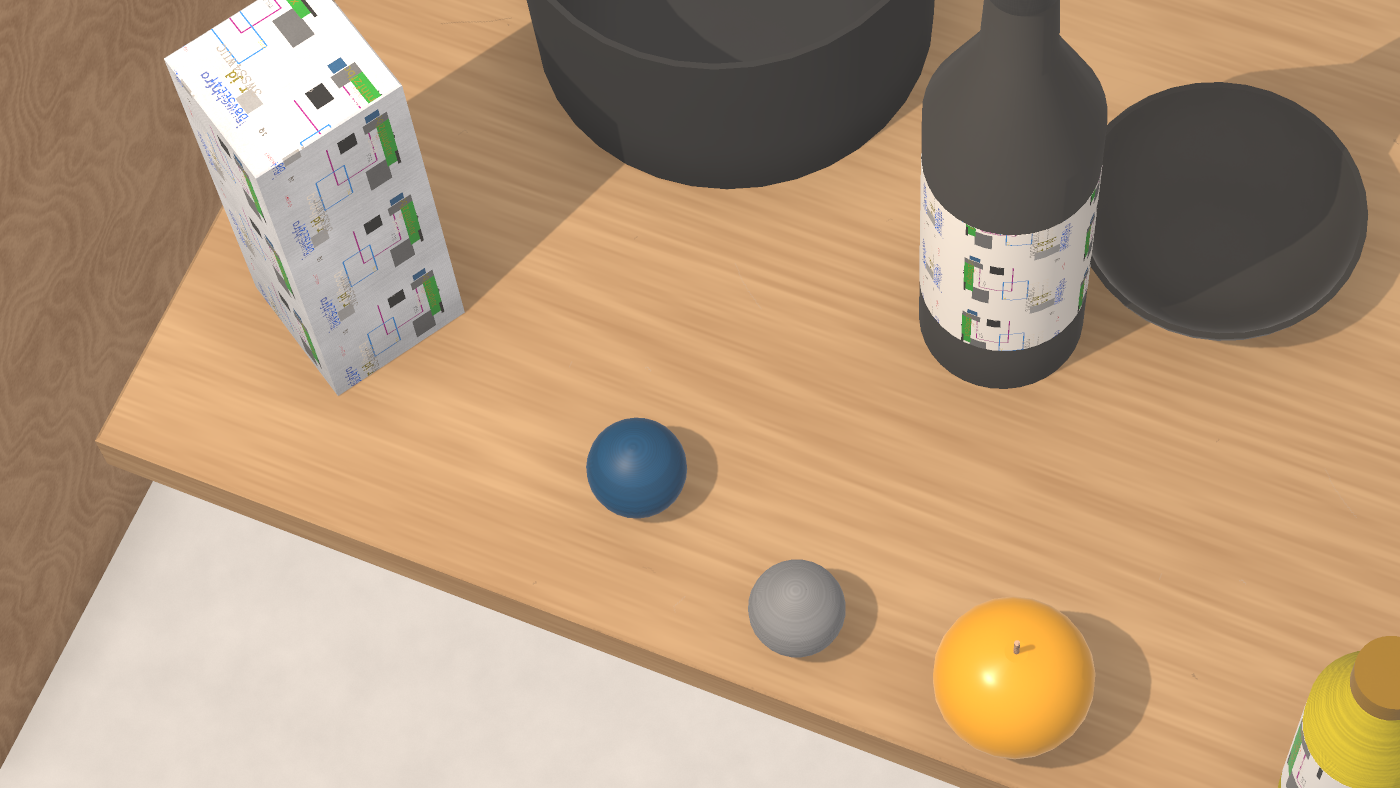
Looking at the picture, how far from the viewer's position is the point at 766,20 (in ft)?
5.030

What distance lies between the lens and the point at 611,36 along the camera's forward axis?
1.534 meters

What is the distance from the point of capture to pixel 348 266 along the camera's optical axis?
4.519 ft

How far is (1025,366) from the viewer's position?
142.8 cm

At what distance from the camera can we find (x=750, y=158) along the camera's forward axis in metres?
1.472

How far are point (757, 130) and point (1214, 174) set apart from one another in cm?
21.9

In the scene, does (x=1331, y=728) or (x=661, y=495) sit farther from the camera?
(x=661, y=495)

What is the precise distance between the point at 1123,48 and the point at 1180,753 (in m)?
0.356

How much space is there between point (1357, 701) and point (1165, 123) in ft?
1.175

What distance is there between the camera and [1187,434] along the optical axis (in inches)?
56.38

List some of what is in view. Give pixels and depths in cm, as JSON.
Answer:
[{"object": "bowl", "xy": [1226, 211], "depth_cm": 147.5}]

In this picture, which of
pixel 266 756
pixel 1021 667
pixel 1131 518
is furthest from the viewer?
pixel 266 756

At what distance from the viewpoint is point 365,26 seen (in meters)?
1.549

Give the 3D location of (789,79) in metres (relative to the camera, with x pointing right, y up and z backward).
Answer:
(0.040, 0.141, -1.411)

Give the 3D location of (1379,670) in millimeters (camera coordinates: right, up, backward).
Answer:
(261, -106, -1213)

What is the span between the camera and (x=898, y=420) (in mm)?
1443

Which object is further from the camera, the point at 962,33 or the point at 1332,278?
the point at 962,33

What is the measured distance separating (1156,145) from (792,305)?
187 mm
